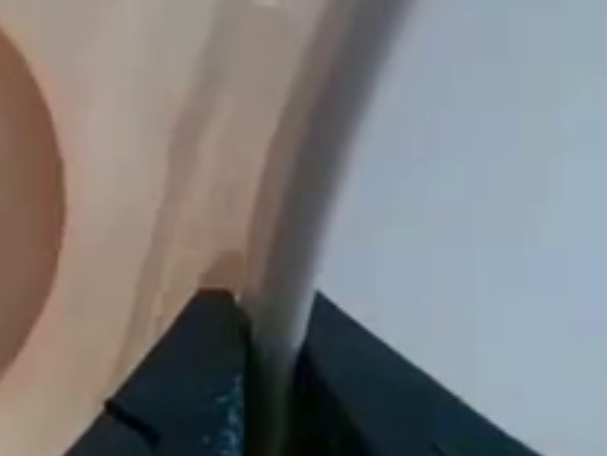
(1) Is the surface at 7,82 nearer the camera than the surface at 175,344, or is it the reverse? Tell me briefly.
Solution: The surface at 175,344, I think.
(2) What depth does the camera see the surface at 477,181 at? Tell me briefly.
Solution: It's roughly 0.136 m from the lens.
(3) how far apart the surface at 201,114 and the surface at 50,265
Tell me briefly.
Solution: I'd say 0.081 m.
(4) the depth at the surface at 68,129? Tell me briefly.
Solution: That's 0.342 m.
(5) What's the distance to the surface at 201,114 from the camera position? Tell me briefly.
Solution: Approximately 0.353 m.
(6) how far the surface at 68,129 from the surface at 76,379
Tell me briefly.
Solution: roughly 0.092 m
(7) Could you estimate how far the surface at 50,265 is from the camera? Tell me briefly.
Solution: Roughly 0.323 m from the viewpoint.
